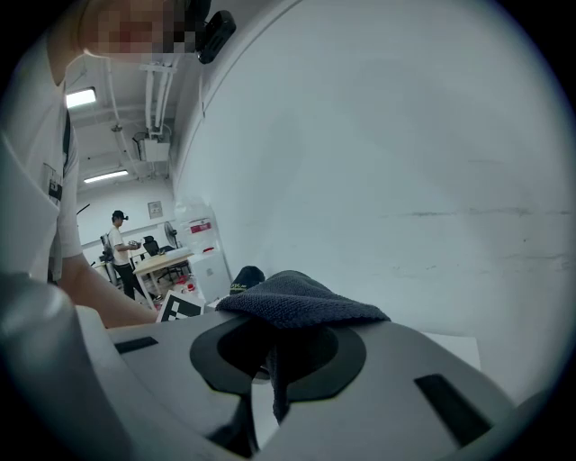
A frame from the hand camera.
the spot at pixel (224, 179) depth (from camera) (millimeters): 829
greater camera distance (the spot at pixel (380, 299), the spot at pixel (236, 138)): spot at pixel (236, 138)
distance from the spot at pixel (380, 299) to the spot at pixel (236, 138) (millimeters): 958
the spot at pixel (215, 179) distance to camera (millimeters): 940
